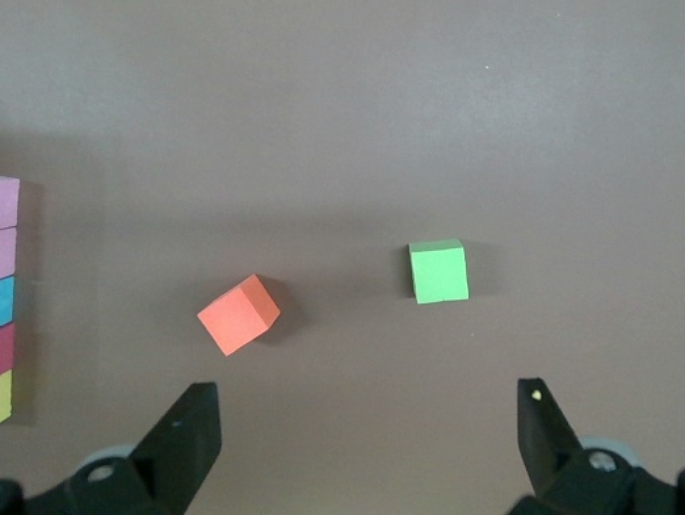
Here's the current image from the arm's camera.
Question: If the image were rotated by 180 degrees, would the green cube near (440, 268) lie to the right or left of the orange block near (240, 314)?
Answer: left

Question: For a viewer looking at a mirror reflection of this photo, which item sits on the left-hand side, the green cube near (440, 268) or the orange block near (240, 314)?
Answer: the green cube

